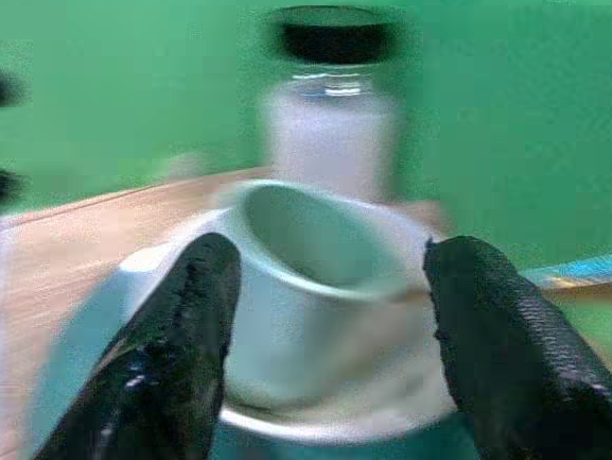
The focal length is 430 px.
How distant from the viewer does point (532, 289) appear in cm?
7.2

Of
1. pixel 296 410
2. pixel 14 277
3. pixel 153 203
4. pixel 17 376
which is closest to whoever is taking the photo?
pixel 296 410

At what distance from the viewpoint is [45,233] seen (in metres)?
0.347

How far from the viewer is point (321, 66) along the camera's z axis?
29.2cm

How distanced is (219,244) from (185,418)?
38mm

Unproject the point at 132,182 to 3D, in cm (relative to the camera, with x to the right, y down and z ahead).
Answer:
(-16.1, -4.4, 39.5)

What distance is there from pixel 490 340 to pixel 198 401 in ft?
0.157

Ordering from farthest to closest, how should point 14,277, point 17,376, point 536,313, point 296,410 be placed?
1. point 14,277
2. point 17,376
3. point 296,410
4. point 536,313

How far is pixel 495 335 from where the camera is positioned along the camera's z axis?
6.8 centimetres

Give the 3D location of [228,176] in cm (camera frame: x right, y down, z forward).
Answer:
(-7.4, -5.1, 41.2)

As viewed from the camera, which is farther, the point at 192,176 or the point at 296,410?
the point at 192,176

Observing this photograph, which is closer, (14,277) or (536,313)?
(536,313)

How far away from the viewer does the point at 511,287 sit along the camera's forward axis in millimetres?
72

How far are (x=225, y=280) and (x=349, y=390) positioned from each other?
0.108 m

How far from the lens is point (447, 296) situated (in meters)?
0.086

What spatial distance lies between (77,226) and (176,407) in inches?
13.18

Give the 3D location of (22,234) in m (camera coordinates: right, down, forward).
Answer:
(-0.230, 0.003, 0.347)

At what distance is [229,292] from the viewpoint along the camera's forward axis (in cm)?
8.9

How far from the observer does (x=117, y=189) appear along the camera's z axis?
394 millimetres

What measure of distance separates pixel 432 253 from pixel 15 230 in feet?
1.210

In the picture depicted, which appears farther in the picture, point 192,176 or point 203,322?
point 192,176

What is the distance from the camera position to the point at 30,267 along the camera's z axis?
1.034 ft

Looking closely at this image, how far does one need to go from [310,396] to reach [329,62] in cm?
21.3
